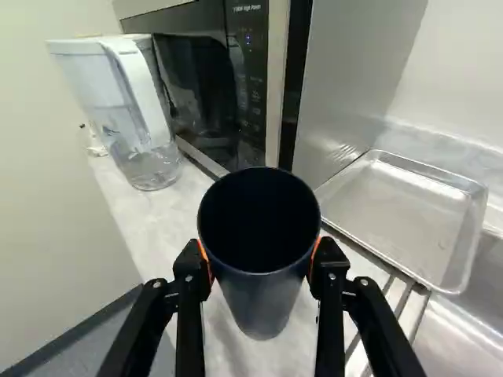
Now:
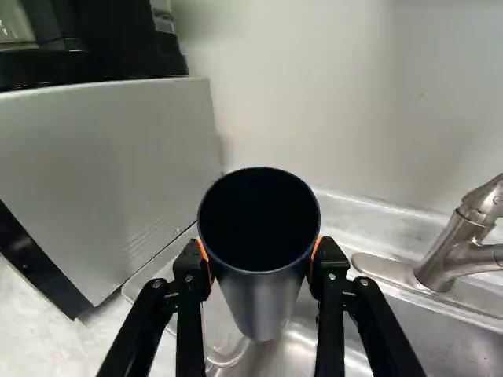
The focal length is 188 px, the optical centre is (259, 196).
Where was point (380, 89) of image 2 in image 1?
out of view
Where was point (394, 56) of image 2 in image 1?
out of view
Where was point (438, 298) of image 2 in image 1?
out of view
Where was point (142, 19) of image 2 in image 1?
out of view
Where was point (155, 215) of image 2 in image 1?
[341, 140]
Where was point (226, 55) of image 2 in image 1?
out of view
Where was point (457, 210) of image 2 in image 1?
out of view
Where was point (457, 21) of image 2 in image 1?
out of view
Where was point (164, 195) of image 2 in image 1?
[354, 121]
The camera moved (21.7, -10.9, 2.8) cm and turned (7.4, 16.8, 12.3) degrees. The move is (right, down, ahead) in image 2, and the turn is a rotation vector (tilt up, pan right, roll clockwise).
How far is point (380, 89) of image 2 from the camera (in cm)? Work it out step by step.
Match in image 1: out of view, so can't triangulate
Depth ≈ 32.7 cm
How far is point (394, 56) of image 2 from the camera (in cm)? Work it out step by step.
Match in image 1: out of view, so can't triangulate
Depth ≈ 29.8 cm
